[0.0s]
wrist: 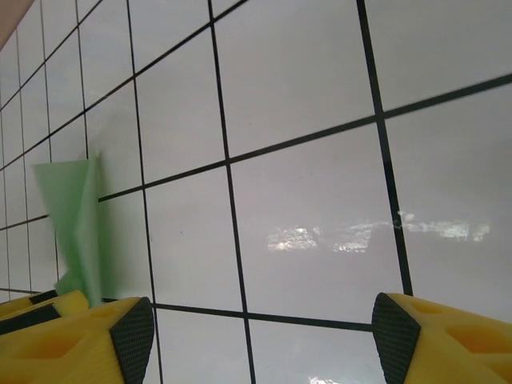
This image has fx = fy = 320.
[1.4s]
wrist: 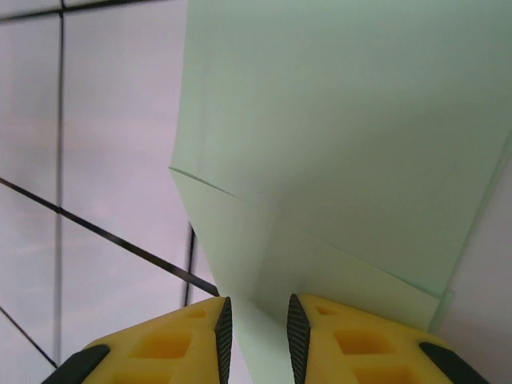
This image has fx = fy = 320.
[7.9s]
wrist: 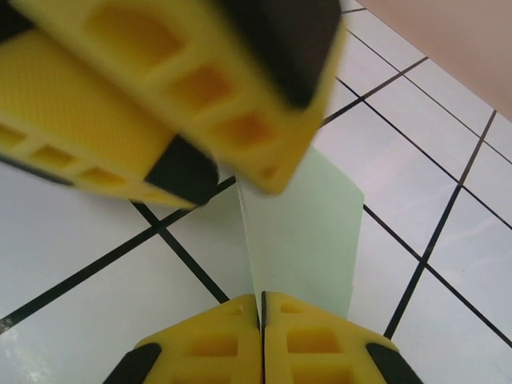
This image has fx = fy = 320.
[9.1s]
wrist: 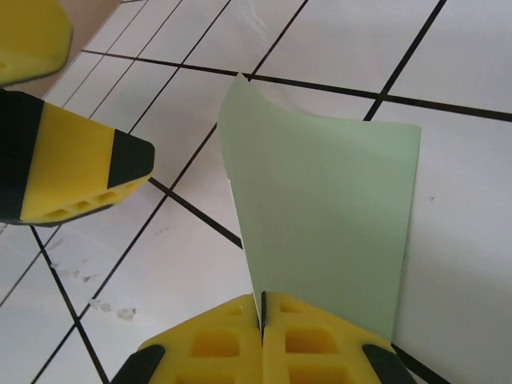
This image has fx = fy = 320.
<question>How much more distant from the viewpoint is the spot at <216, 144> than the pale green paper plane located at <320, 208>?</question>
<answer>65 mm.</answer>
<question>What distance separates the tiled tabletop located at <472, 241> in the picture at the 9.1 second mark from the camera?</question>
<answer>111 mm.</answer>
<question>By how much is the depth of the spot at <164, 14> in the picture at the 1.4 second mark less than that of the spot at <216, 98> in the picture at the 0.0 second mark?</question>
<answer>104 mm.</answer>
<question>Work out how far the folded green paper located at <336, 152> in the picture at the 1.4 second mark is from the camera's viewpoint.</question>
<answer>83 mm.</answer>
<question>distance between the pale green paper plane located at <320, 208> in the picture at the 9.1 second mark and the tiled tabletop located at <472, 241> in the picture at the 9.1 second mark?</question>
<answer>59 mm.</answer>
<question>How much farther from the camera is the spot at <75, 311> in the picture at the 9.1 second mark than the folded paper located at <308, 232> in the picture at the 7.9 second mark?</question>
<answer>52 mm.</answer>
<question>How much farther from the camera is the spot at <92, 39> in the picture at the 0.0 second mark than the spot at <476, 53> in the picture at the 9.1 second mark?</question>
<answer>186 mm.</answer>
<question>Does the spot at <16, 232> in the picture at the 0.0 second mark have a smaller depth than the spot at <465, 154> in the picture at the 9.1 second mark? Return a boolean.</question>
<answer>False</answer>
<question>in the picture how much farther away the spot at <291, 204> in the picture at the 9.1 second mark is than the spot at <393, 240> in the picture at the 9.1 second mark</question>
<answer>28 mm.</answer>
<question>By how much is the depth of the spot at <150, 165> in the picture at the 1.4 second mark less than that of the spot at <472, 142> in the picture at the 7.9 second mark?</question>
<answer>163 mm.</answer>
